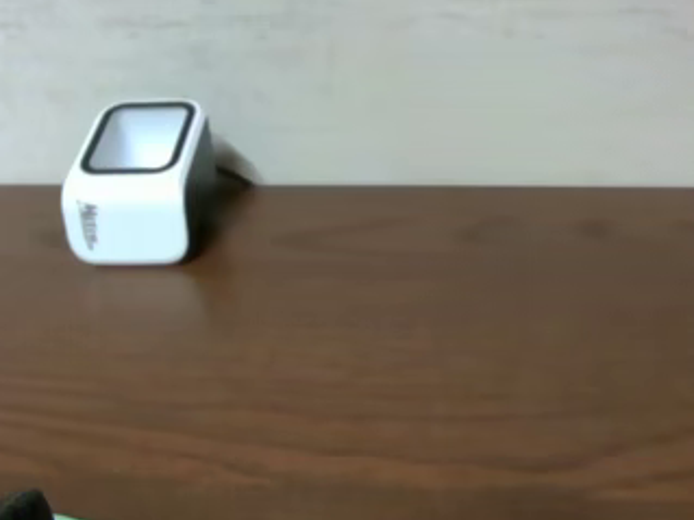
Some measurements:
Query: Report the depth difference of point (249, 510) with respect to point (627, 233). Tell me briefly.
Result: About -19.4cm.
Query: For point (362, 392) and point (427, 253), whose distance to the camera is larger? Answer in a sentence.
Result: It would be point (427, 253).
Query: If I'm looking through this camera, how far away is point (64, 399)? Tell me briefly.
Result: Approximately 39.1cm.
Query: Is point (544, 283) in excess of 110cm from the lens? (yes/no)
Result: No
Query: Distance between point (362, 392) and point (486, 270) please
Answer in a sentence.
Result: The distance is about 14.9cm.
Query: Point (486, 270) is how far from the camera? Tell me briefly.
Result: About 47.7cm.
